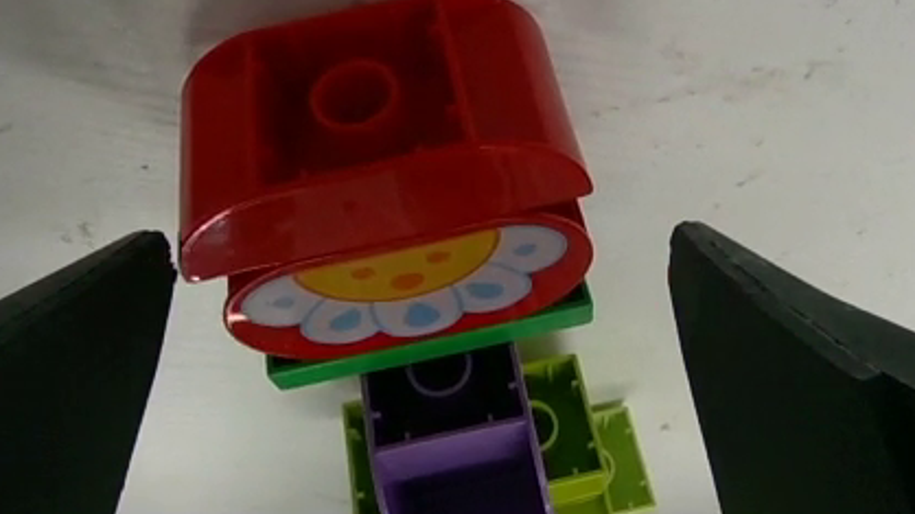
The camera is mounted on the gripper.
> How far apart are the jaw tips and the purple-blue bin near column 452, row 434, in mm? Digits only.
40
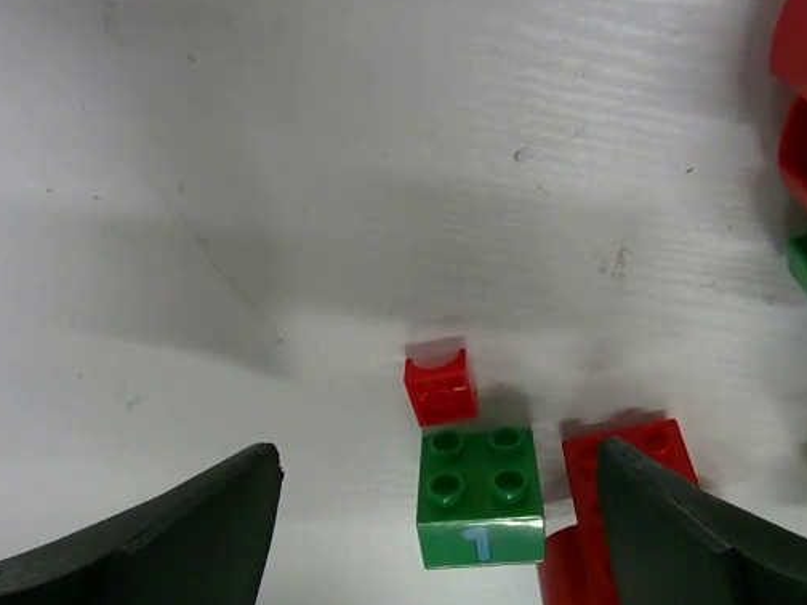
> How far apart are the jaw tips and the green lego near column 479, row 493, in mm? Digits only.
18
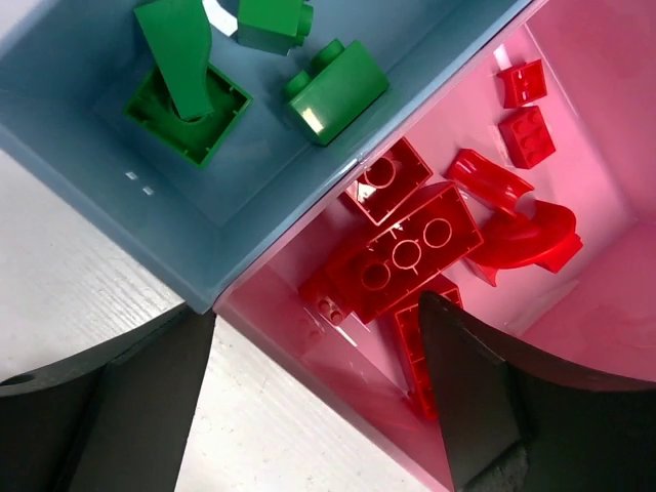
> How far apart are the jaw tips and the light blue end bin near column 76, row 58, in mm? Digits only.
104
